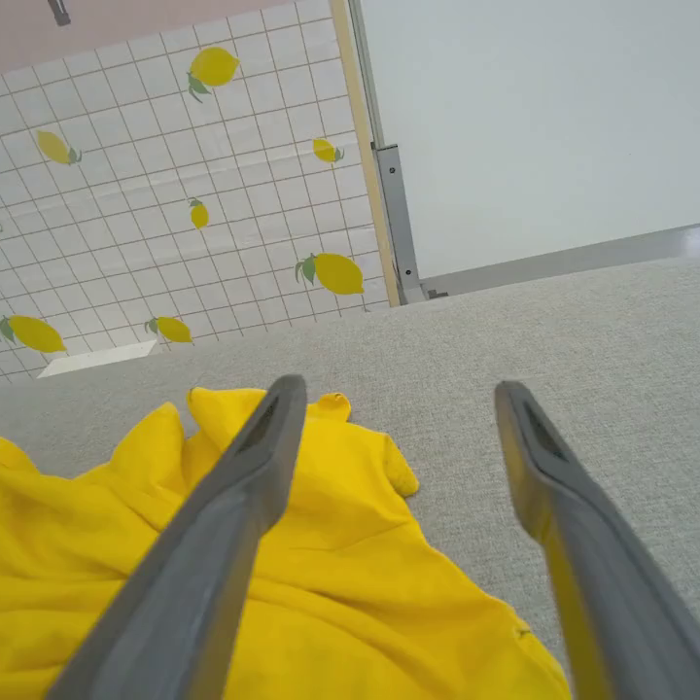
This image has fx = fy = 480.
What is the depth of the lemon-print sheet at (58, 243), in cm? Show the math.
True span: about 47.5 cm
Edge pixels: (21, 67), (81, 352)
Span in the image = sqrt((81 - 21)^2 + (352 - 67)^2) = 291 px
Depth = focal length * true span / span in the image = 480 * 47.5 / 291 = 78.4 cm
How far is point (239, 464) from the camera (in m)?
0.080
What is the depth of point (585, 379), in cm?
26.2
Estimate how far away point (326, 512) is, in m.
0.176
